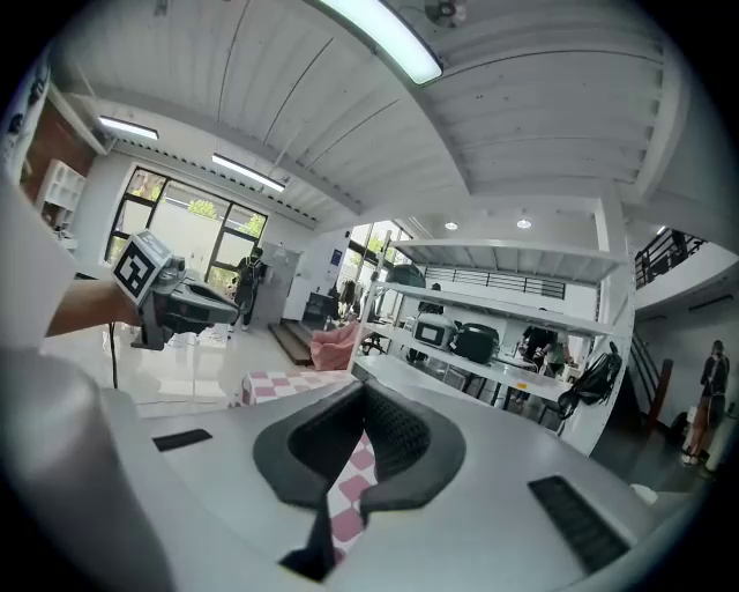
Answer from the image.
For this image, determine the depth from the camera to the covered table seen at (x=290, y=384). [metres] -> 0.72
